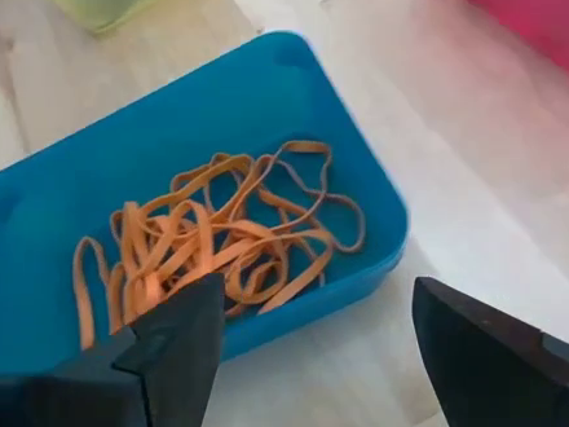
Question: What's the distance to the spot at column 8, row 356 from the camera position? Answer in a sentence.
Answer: From the viewpoint of this photo, the spot at column 8, row 356 is 185 millimeters away.

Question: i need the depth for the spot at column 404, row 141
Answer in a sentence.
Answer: In this image, the depth of the spot at column 404, row 141 is roughly 235 millimeters.

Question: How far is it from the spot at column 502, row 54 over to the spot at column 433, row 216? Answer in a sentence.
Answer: Between the spot at column 502, row 54 and the spot at column 433, row 216, the distance is 108 millimeters.

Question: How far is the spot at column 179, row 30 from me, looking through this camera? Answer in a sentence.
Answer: The camera's distance to the spot at column 179, row 30 comes out to 319 millimeters.

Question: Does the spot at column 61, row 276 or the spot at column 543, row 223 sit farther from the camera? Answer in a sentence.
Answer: In this photo, of the spot at column 61, row 276 and the spot at column 543, row 223, the more distant one is the spot at column 61, row 276.

